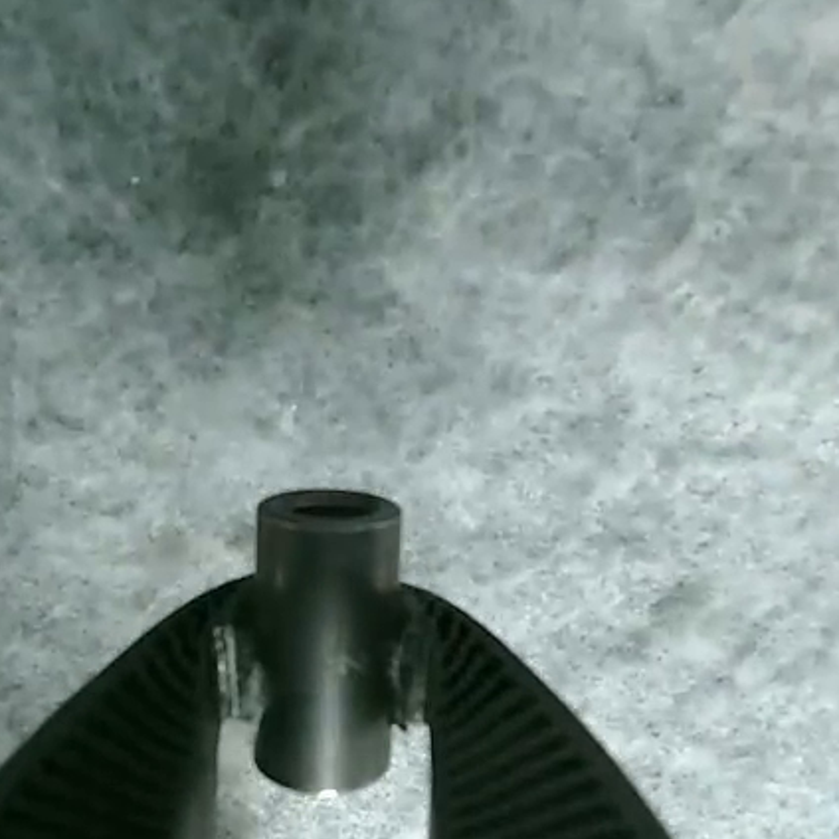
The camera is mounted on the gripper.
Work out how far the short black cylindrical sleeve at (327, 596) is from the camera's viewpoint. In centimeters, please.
10.9 cm.
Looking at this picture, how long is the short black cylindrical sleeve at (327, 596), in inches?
1.5 in.
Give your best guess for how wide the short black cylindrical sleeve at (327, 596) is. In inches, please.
0.7 in.
